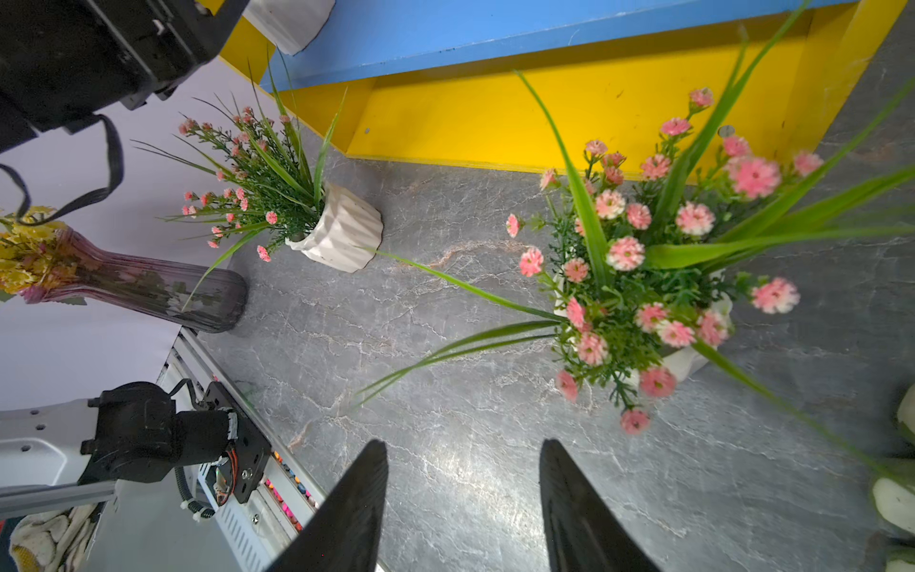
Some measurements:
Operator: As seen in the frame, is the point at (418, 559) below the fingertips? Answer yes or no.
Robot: yes
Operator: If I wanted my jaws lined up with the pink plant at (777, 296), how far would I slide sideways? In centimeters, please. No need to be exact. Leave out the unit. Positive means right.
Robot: 10
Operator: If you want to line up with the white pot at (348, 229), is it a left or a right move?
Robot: left
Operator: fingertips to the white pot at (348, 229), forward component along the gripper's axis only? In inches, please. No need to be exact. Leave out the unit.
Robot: 11
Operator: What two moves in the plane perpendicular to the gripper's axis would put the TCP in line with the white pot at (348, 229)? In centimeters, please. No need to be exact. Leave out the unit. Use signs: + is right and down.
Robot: -13, 3
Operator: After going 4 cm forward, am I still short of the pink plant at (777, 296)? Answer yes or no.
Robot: no
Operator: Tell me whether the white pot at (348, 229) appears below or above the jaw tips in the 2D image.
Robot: above
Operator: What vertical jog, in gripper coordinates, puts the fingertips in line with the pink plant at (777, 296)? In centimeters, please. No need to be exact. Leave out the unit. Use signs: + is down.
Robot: -4
